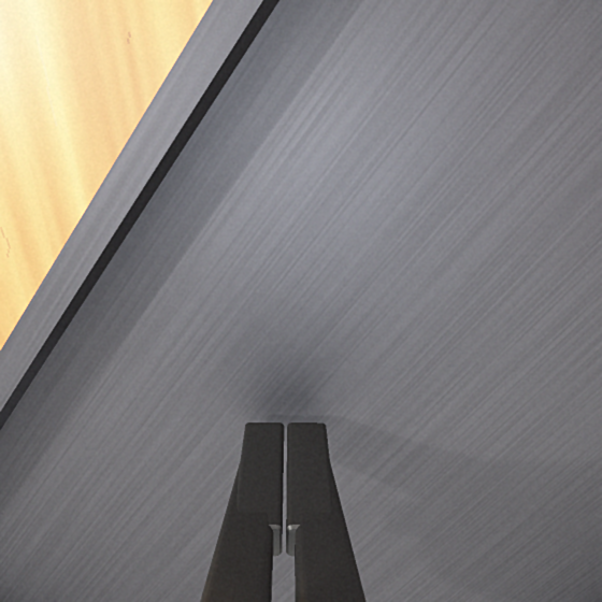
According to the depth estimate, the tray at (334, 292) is 0.112 m from the camera.
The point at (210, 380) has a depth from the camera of 0.121 m.
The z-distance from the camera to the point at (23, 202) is 0.108 m.
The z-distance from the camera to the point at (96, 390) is 0.122 m.
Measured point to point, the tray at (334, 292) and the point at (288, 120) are 0.038 m apart.
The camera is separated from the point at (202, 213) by 0.106 m.
